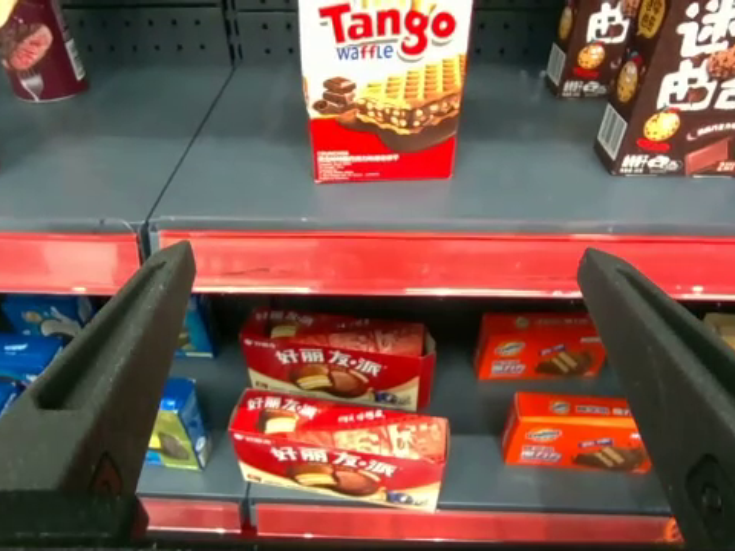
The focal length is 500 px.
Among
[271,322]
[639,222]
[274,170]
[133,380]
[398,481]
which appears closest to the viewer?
[133,380]

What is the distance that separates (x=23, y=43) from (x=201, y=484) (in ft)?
1.696

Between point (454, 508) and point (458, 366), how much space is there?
0.216 meters

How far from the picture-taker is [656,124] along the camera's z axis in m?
0.346

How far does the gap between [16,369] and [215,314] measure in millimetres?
278

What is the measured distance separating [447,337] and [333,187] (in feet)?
1.594

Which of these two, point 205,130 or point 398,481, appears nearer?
point 205,130

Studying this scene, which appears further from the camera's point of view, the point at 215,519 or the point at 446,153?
the point at 215,519

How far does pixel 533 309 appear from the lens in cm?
71.7

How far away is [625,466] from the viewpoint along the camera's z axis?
62.6 centimetres

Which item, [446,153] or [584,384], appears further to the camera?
[584,384]

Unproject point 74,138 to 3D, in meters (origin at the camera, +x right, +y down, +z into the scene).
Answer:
(-0.250, -0.117, 0.418)

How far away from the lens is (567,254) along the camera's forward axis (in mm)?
325

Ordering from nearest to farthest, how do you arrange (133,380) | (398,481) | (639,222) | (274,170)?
(133,380) < (639,222) < (274,170) < (398,481)

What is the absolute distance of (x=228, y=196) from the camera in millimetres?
358

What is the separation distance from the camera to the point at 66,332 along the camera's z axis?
0.658 metres

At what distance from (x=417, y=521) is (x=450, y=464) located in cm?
8.3

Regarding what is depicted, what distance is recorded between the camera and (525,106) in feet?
1.551

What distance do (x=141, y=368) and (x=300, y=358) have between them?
59.1 cm

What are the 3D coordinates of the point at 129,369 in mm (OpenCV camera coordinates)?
(-41, 16, 85)

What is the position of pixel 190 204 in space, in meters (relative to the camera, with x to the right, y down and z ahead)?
(-0.125, -0.050, 0.350)

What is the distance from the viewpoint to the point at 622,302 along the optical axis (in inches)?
4.19

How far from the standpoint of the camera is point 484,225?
331mm
